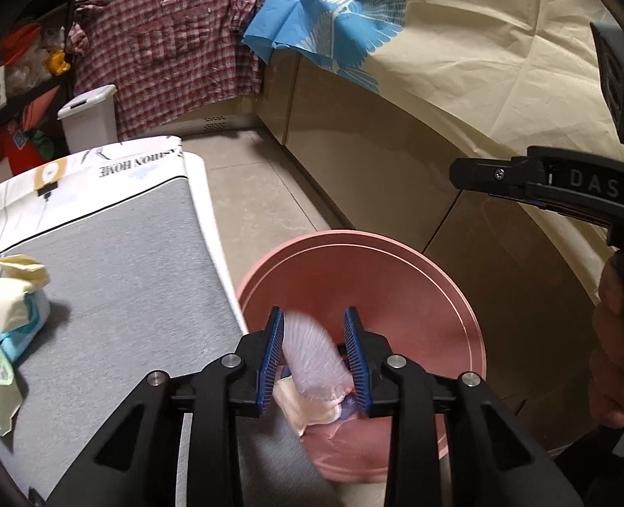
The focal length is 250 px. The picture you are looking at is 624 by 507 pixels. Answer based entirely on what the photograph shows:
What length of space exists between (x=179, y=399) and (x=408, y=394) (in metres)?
0.070

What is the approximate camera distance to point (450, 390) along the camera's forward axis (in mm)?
64

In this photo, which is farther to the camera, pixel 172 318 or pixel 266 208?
pixel 266 208

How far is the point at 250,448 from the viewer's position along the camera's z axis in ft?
0.307

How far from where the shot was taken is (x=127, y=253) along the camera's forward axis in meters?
0.160

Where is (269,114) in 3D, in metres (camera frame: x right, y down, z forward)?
(-0.166, -0.534, 0.853)

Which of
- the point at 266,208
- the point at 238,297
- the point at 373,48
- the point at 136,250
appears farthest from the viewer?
the point at 266,208

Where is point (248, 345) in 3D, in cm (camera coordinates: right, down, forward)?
(-2.4, 3.5, 8.9)

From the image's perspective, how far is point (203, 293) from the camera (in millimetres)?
149

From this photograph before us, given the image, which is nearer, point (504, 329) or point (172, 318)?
point (172, 318)

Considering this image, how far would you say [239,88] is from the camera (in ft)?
2.717

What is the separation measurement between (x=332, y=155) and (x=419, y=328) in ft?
1.461

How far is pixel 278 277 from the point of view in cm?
25.7

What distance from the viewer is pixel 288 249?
0.822 ft

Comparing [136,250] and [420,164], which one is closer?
[136,250]

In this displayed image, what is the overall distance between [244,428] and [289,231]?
593mm

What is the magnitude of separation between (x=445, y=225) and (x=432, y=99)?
0.188m

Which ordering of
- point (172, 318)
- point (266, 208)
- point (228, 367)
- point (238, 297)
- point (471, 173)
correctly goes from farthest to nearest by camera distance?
1. point (266, 208)
2. point (238, 297)
3. point (172, 318)
4. point (471, 173)
5. point (228, 367)

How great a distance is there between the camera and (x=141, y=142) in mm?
262

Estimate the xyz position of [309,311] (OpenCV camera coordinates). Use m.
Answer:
(-0.003, 0.079, 0.341)

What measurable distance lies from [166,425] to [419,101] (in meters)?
0.364

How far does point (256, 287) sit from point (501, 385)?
0.404 meters

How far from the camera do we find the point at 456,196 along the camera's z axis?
31.3cm
